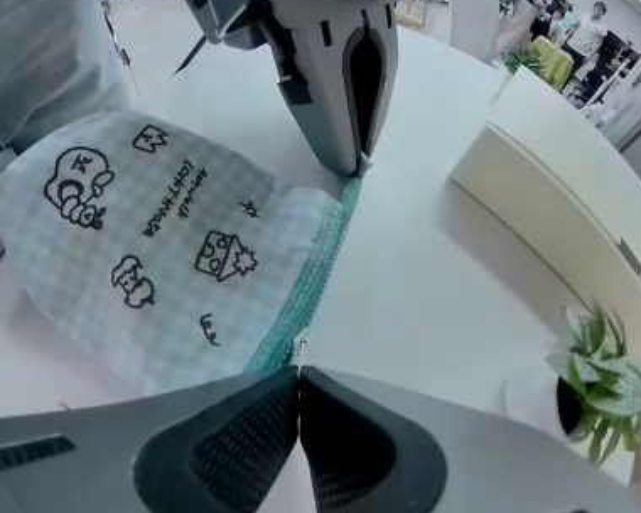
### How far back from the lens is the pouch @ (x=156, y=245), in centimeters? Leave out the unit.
9.9

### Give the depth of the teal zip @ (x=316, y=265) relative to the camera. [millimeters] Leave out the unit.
131

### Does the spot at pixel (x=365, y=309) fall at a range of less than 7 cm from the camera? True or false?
False

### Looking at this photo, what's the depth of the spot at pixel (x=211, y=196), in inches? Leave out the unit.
4.8

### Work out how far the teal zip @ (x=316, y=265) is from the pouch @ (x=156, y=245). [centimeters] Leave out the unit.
7.8

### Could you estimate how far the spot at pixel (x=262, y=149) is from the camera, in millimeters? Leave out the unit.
183

